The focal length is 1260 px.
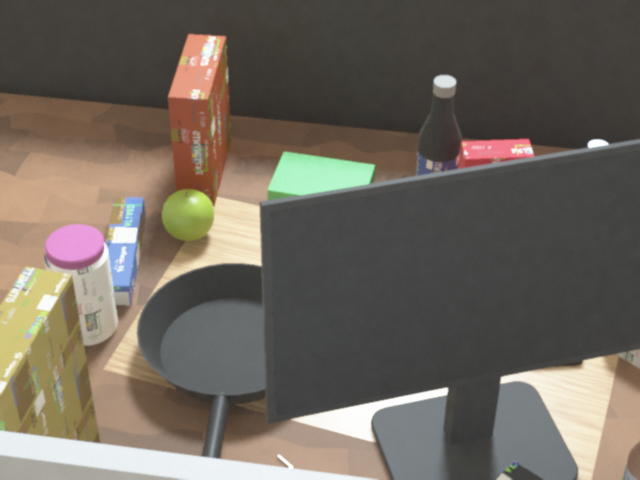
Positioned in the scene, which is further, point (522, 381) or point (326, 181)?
point (326, 181)

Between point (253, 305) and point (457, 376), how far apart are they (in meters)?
0.381

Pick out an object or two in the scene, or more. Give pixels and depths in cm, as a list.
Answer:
- pan (209, 339): 166.1 cm

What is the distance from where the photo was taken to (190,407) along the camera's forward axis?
1578 mm

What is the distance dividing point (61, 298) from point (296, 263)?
0.859 ft

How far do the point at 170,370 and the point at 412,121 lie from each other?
0.645 metres

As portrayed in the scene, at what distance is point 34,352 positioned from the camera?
1.275m

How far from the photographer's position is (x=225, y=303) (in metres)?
1.712

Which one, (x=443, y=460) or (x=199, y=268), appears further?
(x=199, y=268)

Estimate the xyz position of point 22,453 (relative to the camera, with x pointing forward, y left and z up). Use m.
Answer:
(0.847, 0.200, -0.144)

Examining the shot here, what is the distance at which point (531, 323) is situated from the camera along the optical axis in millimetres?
1400

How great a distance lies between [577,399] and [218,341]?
469mm

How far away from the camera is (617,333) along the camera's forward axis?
145.2 centimetres

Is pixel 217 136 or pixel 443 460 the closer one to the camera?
pixel 443 460

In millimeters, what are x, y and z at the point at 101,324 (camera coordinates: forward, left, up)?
(1636, 284, -110)

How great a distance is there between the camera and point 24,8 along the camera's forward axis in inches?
78.96

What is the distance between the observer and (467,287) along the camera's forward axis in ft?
4.377

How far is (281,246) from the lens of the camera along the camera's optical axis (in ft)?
4.023
